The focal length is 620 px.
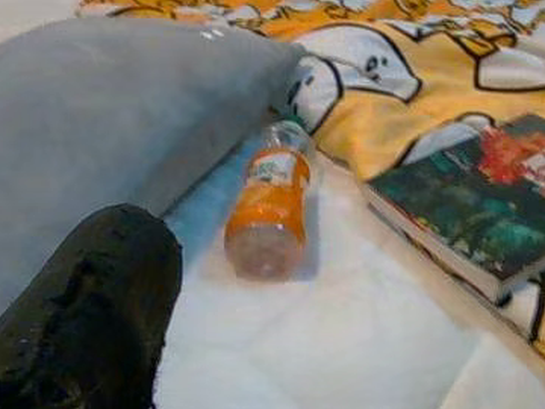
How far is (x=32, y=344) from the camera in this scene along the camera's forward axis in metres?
0.07

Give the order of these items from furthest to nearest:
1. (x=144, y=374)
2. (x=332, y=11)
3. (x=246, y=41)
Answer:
(x=332, y=11) > (x=246, y=41) > (x=144, y=374)

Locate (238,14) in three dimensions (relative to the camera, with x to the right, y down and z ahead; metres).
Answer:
(-0.052, -0.291, 0.950)

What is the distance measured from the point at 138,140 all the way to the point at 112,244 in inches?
13.06

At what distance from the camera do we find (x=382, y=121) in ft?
1.73

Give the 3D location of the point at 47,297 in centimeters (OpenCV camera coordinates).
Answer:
(-2.5, 1.0, 7.3)

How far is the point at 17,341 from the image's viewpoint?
6.7 centimetres

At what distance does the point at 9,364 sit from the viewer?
0.209 ft

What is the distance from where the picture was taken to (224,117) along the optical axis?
0.50 meters

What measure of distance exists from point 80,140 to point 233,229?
0.11 m

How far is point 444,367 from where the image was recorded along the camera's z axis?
0.37 meters

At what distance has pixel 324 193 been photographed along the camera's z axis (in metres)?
0.51

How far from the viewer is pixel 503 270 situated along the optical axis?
14.82 inches

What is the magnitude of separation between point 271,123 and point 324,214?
5.12 inches

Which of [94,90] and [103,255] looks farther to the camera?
[94,90]

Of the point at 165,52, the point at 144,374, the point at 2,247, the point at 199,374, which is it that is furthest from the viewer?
the point at 165,52

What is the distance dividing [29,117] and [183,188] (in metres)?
0.13

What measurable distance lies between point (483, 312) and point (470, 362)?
0.125 feet

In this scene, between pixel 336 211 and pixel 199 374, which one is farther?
pixel 336 211

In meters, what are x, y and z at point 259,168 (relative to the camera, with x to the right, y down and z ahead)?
(-0.009, -0.027, 0.470)

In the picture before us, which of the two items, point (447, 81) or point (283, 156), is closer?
point (283, 156)

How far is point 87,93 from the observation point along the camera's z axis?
1.343ft

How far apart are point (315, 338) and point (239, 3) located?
0.73m
